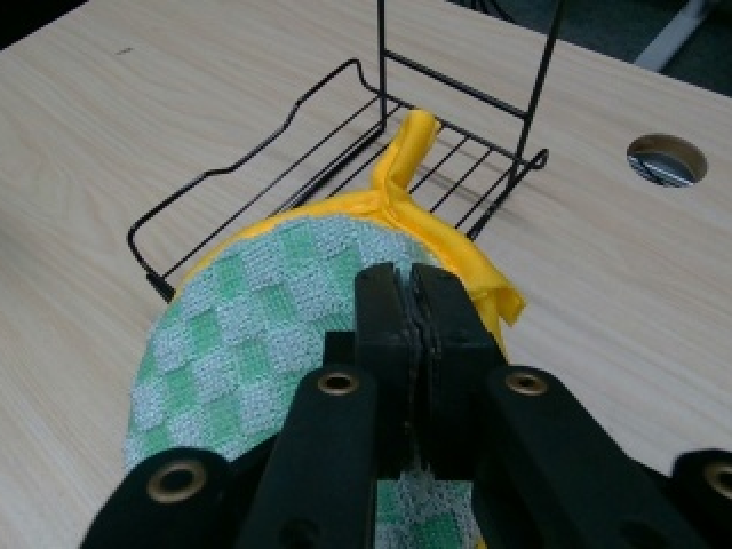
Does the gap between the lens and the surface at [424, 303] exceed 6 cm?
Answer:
yes
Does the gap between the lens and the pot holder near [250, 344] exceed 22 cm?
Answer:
no
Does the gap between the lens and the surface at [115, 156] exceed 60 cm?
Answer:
no
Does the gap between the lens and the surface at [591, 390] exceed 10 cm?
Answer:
yes
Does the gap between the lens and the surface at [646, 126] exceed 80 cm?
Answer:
no
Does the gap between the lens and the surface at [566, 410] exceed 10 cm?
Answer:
no
